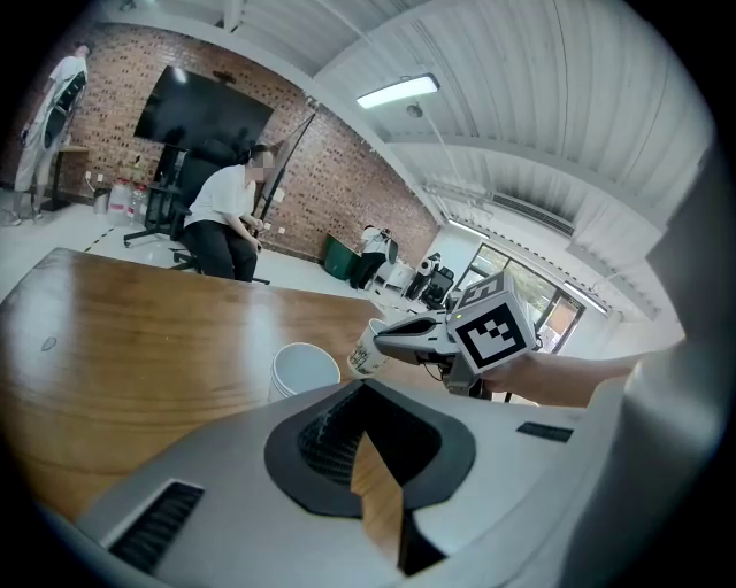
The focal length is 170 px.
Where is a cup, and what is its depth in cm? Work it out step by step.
Pixel: (366, 360)
Edges: (358, 342), (386, 359)
Size in the image = sqrt((386 - 358)^2 + (359 - 342)^2) = 33 px
True size: about 5.3 cm
Distance from the camera = focal length * true size / size in the image = 170 * 5.3 / 33 = 27.3 cm
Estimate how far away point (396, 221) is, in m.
3.966
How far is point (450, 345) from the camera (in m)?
0.169
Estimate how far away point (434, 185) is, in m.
3.547
